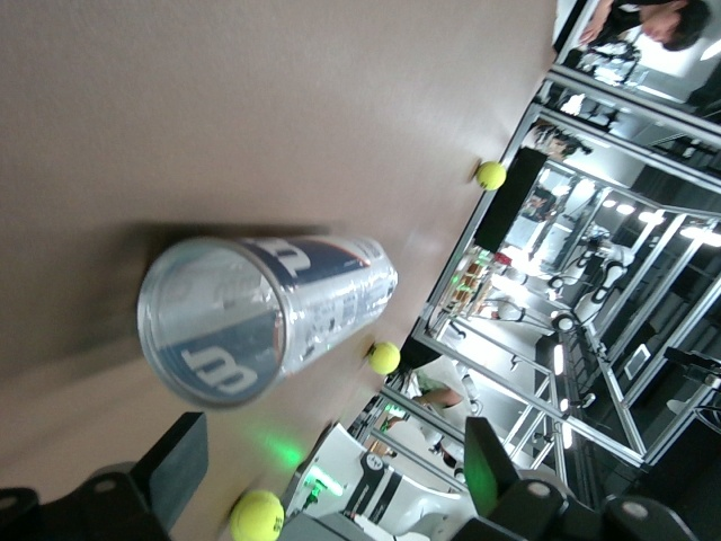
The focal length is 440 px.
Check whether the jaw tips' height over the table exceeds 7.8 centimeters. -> yes
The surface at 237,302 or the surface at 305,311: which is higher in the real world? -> surface at 305,311
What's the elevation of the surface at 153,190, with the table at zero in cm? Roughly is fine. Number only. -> 0
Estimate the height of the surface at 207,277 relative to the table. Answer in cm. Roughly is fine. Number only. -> 2
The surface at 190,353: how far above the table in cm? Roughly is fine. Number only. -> 3
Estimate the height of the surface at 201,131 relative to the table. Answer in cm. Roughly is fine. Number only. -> 0
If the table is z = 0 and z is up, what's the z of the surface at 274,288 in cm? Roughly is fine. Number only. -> 5
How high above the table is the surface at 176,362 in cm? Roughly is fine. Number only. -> 3
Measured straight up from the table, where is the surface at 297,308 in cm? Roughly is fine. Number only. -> 6
